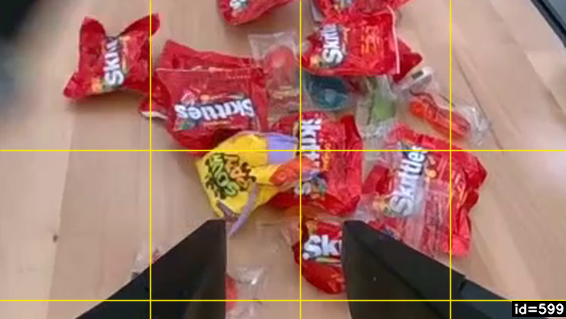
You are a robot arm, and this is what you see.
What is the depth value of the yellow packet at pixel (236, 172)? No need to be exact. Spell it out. Twenty-eight centimetres
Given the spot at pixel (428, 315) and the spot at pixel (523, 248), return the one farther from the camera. The spot at pixel (523, 248)
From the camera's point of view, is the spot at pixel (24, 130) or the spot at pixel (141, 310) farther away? The spot at pixel (24, 130)
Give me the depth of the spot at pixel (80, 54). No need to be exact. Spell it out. Thirty-five centimetres
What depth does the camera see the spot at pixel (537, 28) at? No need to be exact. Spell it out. Forty-five centimetres
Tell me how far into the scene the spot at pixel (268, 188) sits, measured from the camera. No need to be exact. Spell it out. Twenty-eight centimetres
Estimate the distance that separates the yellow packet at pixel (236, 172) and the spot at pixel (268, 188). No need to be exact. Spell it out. Two centimetres
